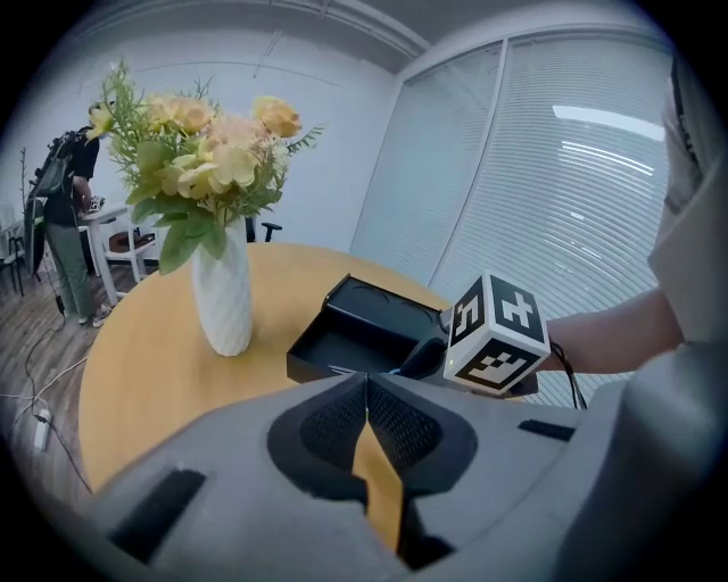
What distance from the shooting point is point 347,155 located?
55.72 inches

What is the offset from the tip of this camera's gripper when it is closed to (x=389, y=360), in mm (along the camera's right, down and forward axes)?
(36, 77, 185)

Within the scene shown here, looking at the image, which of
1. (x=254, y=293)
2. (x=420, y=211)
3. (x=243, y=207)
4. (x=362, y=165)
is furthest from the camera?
(x=362, y=165)

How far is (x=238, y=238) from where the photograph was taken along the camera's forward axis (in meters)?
0.148

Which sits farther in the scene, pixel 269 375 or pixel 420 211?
pixel 420 211

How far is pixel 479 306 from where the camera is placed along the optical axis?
0.118 metres

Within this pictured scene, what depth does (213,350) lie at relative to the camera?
198mm

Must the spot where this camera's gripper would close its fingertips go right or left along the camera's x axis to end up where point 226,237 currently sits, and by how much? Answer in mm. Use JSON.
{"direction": "left", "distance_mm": 140}

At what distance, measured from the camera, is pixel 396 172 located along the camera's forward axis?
46.45 inches

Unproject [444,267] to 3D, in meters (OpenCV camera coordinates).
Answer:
(0.402, -0.110, 0.827)

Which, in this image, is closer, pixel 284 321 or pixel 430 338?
pixel 430 338

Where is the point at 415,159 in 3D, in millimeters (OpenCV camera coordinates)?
(348, -897, 995)

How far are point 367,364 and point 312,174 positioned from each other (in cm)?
178.5

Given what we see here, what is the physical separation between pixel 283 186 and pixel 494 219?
1732mm

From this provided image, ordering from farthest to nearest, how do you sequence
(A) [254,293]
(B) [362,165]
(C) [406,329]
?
(B) [362,165] > (A) [254,293] > (C) [406,329]

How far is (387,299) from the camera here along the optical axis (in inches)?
14.37

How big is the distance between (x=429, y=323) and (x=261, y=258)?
0.525 meters

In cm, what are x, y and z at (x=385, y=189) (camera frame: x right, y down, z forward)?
(16.4, -83.6, 130.8)

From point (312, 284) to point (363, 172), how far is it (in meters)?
1.557

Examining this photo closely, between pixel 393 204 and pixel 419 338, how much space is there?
1.188 metres

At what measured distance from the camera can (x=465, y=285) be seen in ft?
2.380

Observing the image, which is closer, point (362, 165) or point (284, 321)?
point (284, 321)

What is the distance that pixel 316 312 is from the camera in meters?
0.365

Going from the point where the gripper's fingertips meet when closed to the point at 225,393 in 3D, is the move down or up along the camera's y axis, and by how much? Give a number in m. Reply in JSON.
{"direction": "down", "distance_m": 0.079}

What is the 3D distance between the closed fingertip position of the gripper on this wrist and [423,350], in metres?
0.136

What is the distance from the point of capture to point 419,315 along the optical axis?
1.152 ft

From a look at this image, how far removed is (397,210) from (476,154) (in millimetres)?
632
